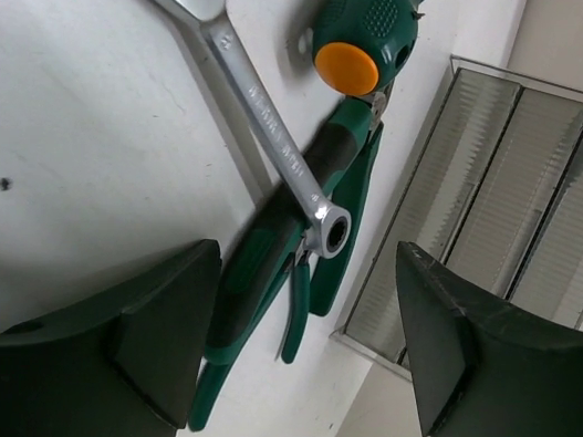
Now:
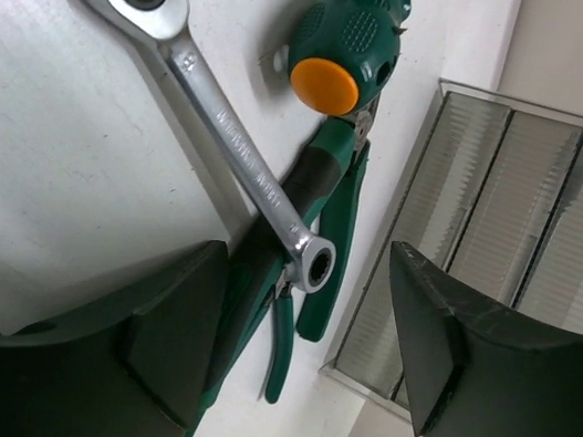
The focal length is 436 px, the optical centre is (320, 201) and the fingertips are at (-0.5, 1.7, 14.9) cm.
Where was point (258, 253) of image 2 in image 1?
[280, 220]
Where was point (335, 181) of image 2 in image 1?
[351, 157]
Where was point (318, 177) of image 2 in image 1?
[335, 152]
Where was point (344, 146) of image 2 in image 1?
[361, 124]
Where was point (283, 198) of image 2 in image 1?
[305, 168]
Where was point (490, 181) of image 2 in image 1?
[498, 157]
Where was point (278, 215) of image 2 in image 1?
[300, 184]
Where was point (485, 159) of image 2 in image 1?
[493, 135]
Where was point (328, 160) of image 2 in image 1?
[345, 136]
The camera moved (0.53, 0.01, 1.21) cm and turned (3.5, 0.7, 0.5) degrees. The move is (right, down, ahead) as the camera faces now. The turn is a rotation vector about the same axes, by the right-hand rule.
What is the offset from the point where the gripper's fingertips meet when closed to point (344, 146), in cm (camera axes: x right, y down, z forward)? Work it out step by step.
In image 1: (361, 124)
Lens distortion: small
Without the rotation = (361, 124) rotated by (-3.5, -0.7, -0.5) degrees = (355, 151)
Disparity in x = 355 − 344 = 11 px
Pixels from centre = 355 − 320 = 35 px
Depth = (focal length × move right − pixels from centre × move ahead) ÷ disparity = (436 × 0.53 − 35 × 1.21) ÷ 11 = (231.08 − 42.35) ÷ 11 = 188.73 ÷ 11 = 17.2 cm
Right of the camera = (x − centre x) × depth ÷ focal length = (344 − 320) × 17.2 ÷ 436 = 0.9 cm
Down from the camera = (y − centre y) × depth ÷ focal length = (146 − 201) × 17.2 ÷ 436 = -2.2 cm
Offset = (right, down, depth) − fingertips = (0.9, -2.2, 17.2) − (-0.5, 1.7, 14.9) = (1.4, -3.9, 2.3) cm
Is that point where the fingertips would close? no
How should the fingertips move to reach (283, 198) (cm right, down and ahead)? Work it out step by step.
In image 1: (305, 168)
Lens distortion: small
Without the rotation = (305, 168) rotated by (-3.5, -0.7, -0.5) degrees = (300, 195)
Disparity in x = 300 − 283 = 17 px
Pixels from centre = 300 − 320 = -20 px
Depth = (focal length × move right − pixels from centre × move ahead) ÷ disparity = (436 × 0.53 − (-20) × 1.21) ÷ 17 = (231.08 − (-24.2)) ÷ 17 = 255.28 ÷ 17 = 15.0 cm
Right of the camera = (x − centre x) × depth ÷ focal length = (283 − 320) × 15.0 ÷ 436 = -1.3 cm
Down from the camera = (y − centre y) × depth ÷ focal length = (198 − 201) × 15.0 ÷ 436 = -0.1 cm
Offset = (right, down, depth) − fingertips = (-1.3, -0.1, 15.0) − (-0.5, 1.7, 14.9) = (-0.8, -1.8, 0.1) cm
Is that point where the fingertips would close? maybe
